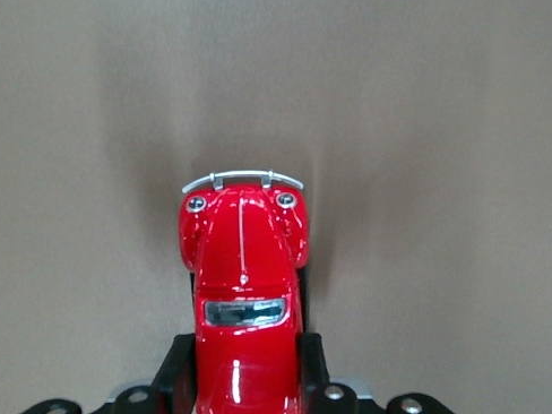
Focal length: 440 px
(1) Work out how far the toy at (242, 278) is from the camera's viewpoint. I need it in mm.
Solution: 138
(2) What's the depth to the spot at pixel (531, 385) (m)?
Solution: 0.194
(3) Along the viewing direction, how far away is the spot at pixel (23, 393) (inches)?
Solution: 7.2
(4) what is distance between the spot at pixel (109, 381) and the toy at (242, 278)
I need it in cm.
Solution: 9.0
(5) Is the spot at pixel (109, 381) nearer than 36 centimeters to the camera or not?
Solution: Yes.
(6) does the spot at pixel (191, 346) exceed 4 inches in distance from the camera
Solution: Yes.
